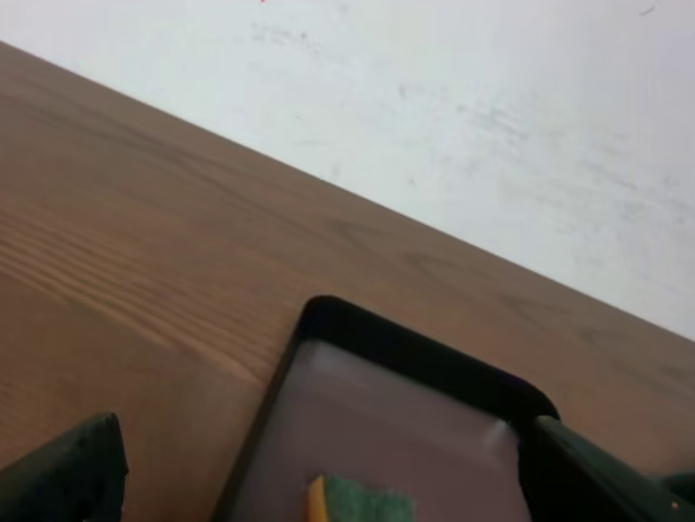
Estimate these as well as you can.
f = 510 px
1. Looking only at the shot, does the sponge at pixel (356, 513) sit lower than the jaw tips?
Yep.
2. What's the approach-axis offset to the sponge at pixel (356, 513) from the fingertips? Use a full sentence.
The gripper's remaining advance to be level with the sponge at pixel (356, 513) is 10 cm.
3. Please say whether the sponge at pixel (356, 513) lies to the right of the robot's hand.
yep
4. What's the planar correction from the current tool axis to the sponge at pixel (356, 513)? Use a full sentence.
In the gripper's own frame, pointing the fingers straight at the sponge at pixel (356, 513) calls for a shift of 2 cm right and 15 cm down.
